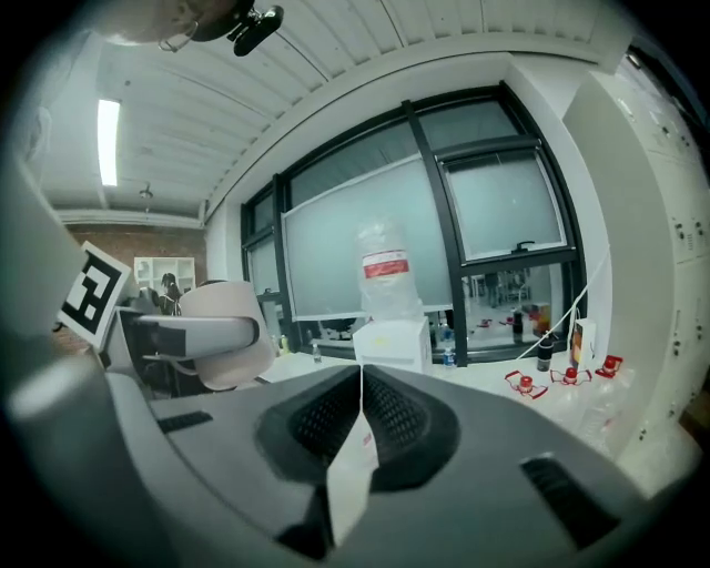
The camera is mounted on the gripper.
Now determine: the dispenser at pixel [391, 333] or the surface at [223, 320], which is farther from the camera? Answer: the dispenser at pixel [391, 333]
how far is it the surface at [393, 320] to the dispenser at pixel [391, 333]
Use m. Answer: 0.075 m
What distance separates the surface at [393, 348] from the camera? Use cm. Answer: 62.6 cm
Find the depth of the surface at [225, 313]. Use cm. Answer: 11.3 cm
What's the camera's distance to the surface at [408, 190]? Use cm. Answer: 115.0 cm
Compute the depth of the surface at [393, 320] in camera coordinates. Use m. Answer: 0.691 m
